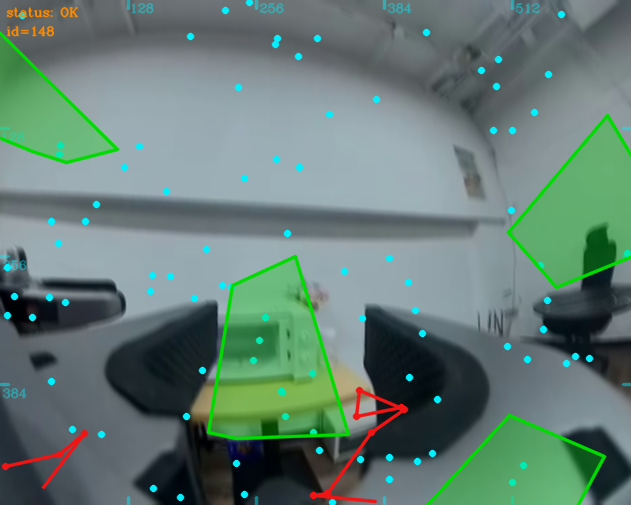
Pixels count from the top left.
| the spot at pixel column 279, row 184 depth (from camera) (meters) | 1.06 |
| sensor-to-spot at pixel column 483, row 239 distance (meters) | 1.89 |
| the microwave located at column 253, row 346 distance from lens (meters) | 0.88 |
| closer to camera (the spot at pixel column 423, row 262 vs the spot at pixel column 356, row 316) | spot at pixel column 356, row 316 |
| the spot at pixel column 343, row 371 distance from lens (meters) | 0.76 |
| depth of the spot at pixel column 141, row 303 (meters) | 0.89 |
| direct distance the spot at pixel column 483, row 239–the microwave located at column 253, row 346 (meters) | 2.35 |
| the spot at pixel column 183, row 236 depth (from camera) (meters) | 1.01 |
